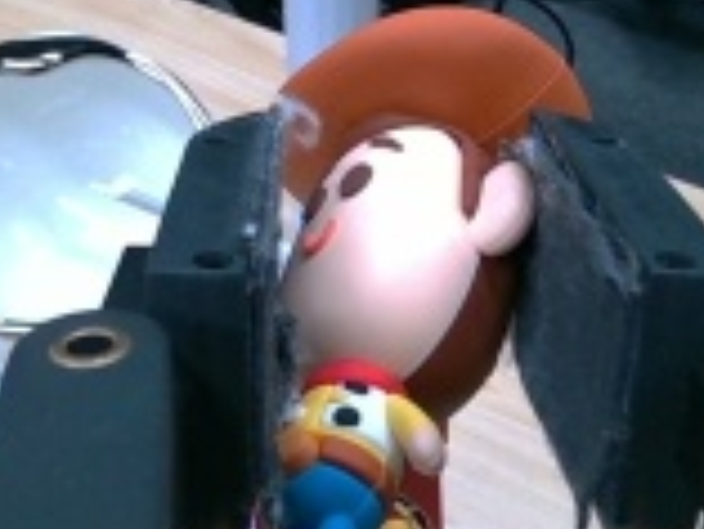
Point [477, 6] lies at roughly 188.0 centimeters from the camera.
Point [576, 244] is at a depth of 8.9 centimeters.
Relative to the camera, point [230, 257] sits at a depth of 7.5 centimeters.
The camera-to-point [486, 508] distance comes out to 36.6 centimeters.
